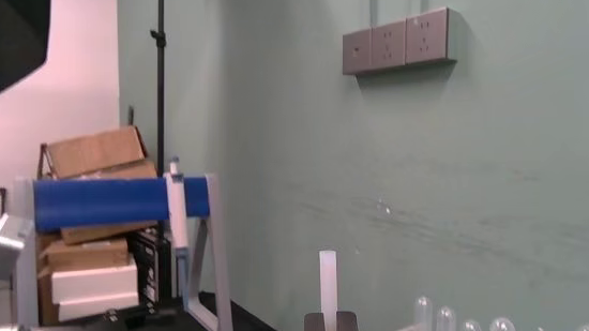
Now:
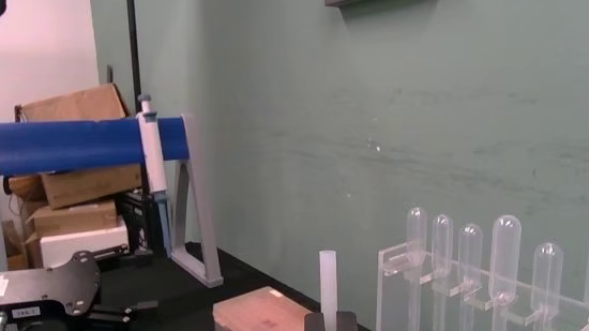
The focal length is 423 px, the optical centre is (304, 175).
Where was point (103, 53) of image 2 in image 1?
[125, 93]
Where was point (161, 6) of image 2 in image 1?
[186, 57]
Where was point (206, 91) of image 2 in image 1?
[224, 140]
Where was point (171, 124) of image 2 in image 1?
[196, 184]
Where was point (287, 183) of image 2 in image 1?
[298, 236]
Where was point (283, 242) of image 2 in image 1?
[291, 293]
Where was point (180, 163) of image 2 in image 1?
[200, 219]
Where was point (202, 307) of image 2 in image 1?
out of view
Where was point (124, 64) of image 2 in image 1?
[147, 109]
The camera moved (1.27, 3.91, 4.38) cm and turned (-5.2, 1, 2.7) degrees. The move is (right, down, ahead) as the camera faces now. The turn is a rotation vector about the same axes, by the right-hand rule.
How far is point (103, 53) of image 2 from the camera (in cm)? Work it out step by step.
In image 1: (125, 93)
Lens distortion: small
Without the rotation = (125, 93) rotated by (5.2, -1, -2.7) degrees = (108, 61)
Disparity in y = 61 − 53 = 8 px, too small to triangulate
Estimated depth ≈ 226.8 cm
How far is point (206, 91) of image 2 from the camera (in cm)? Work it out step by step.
In image 1: (224, 140)
Lens distortion: small
Without the rotation = (224, 140) rotated by (5.2, -1, -2.7) degrees = (213, 105)
Disparity in y = 105 − 91 = 14 px
Pixels from centre = 105 − 175 = -70 px
Depth = (focal length × move down − pixels from centre × move ahead) / disparity = (423 × 3.91 − (-70) × 4.38) / 14 = (1653.93 − (-306.6)) / 14 = 1960.53 / 14 = 140.0 cm
